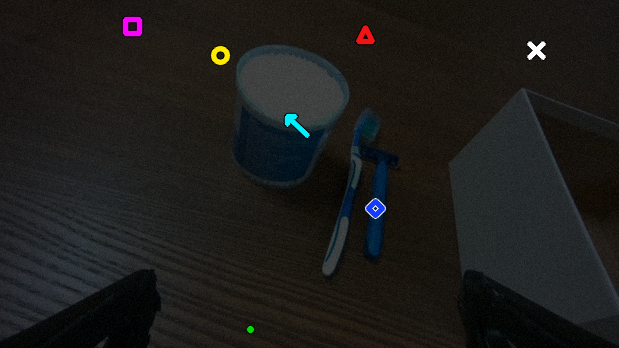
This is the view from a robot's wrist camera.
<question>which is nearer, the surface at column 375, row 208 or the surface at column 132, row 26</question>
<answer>The surface at column 375, row 208</answer>
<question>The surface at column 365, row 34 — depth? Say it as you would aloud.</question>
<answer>Forty-seven centimetres</answer>
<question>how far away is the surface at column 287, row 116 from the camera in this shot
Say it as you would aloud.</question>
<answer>Twenty centimetres</answer>
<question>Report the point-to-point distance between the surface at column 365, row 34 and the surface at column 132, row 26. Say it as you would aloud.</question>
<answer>Thirty-one centimetres</answer>
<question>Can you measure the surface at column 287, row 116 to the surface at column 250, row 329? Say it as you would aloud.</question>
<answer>Fourteen centimetres</answer>
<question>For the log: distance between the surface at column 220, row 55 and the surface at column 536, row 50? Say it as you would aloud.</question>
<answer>Fifty-four centimetres</answer>
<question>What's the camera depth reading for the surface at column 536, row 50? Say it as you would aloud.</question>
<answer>Fifty-four centimetres</answer>
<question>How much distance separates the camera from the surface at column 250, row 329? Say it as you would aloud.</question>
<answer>Nineteen centimetres</answer>
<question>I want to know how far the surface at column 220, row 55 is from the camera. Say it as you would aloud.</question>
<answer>Thirty-five centimetres</answer>
